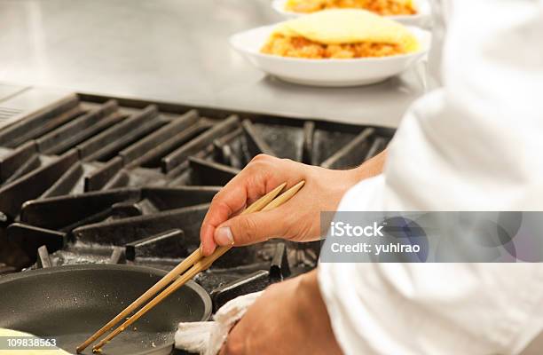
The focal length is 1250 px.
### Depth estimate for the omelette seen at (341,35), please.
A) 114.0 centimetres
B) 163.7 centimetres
B

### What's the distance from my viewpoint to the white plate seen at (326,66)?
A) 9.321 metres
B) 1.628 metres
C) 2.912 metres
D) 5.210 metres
B

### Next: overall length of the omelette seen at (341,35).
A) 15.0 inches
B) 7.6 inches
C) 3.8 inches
B

